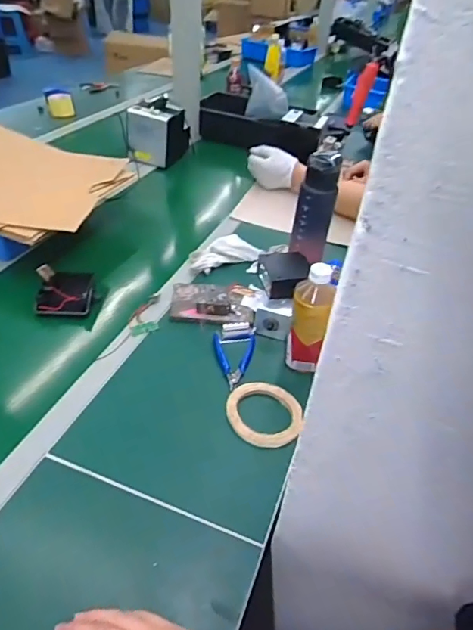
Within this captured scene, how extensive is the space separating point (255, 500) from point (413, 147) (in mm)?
580

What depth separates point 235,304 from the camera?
2.731ft

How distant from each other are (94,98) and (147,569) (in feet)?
6.098

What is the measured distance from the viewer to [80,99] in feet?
6.014

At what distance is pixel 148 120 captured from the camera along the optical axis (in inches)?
48.93

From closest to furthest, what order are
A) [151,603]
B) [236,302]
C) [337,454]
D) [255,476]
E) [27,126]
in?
1. [337,454]
2. [151,603]
3. [255,476]
4. [236,302]
5. [27,126]

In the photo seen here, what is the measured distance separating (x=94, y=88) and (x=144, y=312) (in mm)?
1471

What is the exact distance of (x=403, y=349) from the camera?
0.331 meters

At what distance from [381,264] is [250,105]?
1.338m

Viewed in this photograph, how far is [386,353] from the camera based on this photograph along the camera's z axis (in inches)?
13.09

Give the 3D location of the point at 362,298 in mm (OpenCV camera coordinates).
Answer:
(87, -11, 312)

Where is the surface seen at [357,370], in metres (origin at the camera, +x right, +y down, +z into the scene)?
(0.094, 0.043, 0.350)

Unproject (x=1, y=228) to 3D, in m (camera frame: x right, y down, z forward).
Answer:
(-0.422, -0.156, 0.813)

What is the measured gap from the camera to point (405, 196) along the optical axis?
0.854 ft

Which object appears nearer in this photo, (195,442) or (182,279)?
(195,442)

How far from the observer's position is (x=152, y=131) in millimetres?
1258

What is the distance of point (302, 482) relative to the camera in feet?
1.530

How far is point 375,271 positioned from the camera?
297 mm

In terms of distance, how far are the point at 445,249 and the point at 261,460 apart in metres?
0.505

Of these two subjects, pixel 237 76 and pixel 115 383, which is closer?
pixel 115 383

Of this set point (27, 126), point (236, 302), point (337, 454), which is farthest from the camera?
point (27, 126)

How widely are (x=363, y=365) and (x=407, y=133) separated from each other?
0.560 feet

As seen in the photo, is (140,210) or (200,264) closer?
(200,264)
